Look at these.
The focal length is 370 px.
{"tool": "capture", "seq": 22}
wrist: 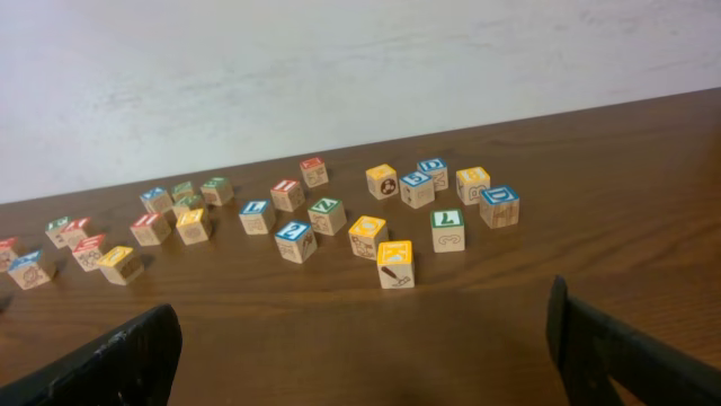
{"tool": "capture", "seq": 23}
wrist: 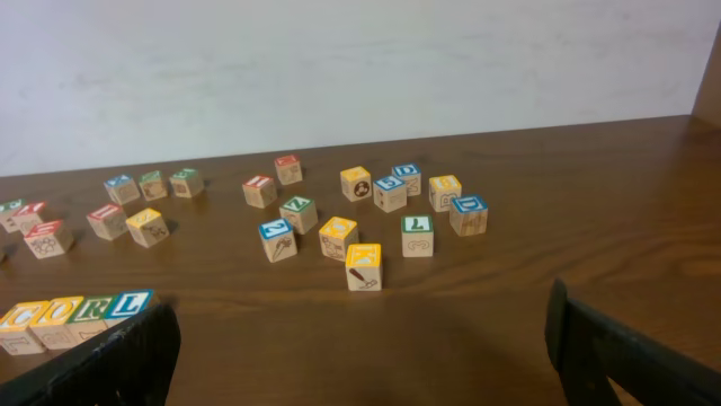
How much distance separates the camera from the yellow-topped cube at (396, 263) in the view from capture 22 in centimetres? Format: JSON {"answer_cm": 31.7}
